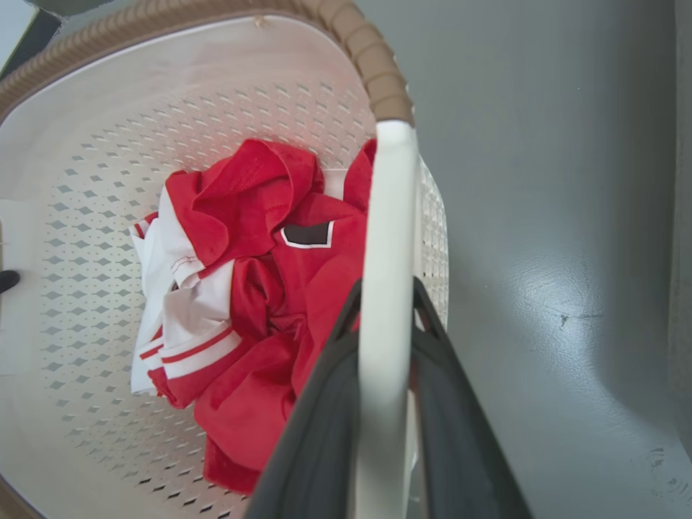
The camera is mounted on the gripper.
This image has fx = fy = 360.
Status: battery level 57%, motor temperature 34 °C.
**How far into the scene is the basket wall @ <129, 107>, counting from the camera? I need it in cm. Leave out the unit.**
21.2

**Give the depth of the spot at pixel <7, 390> relative to the camera. I need it in cm. Leave out the unit.**
22.4

**closer one? the spot at pixel <520, 440> / the spot at pixel <13, 321>**
spot at pixel <13, 321>

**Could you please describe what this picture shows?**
A light-coloured perforated basket with a brown rim holds crumpled red and white clothing on a grey surface, with dark gripper fingers reaching over the basket's edge.

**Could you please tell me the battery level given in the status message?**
57%

**how far between the basket wall @ <129, 107> and the spot at pixel <269, 220>
I need it in cm. Leave out the unit.**
10.2

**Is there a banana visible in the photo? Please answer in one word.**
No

